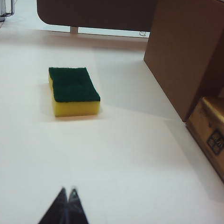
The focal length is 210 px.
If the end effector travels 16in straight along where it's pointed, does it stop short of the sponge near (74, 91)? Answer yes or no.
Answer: no
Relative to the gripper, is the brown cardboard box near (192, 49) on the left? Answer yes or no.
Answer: no
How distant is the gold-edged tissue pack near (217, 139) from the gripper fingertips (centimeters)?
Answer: My estimate: 24.4cm.
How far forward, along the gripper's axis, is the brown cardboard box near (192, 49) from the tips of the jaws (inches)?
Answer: Approx. 10.5in.
